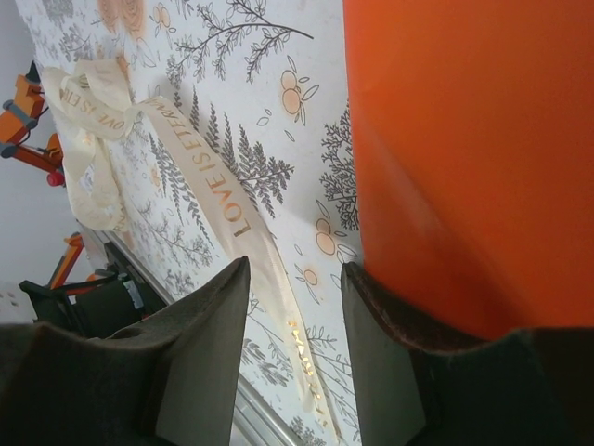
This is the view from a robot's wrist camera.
Straight-line distance, gripper fingertips to the ribbon seen at (218, 195)? No need to be exact. 6 cm.
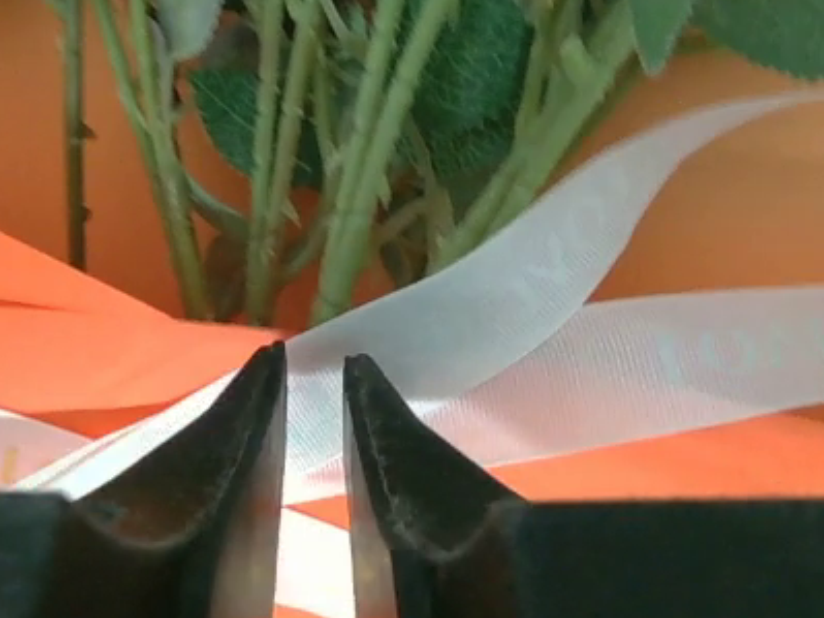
Straight-line distance, gripper fingertips to the flowers seen at (360, 83)? No need to be exact. 5 cm.
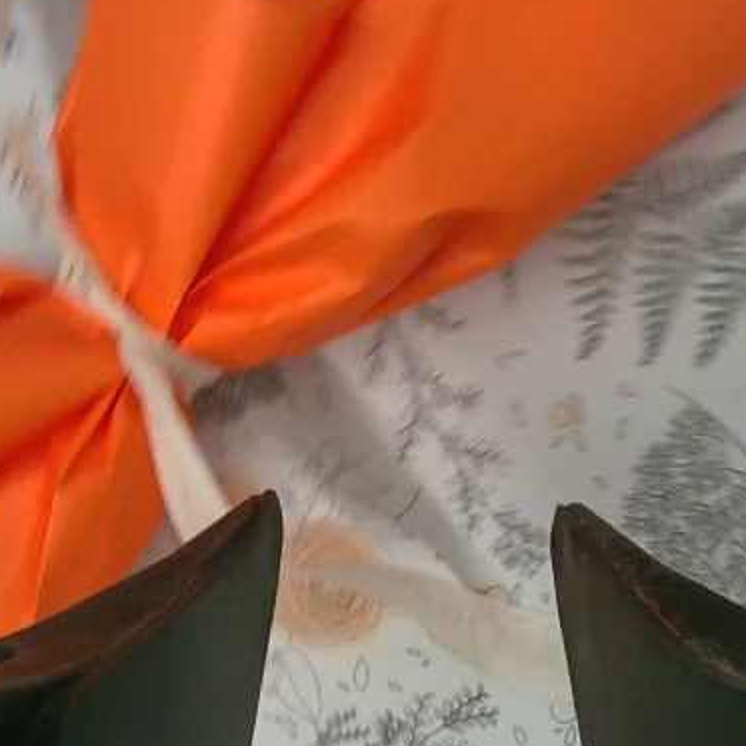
Straight-line distance, gripper fingertips to the paper seen at (481, 121)? No need to be exact. 10 cm.
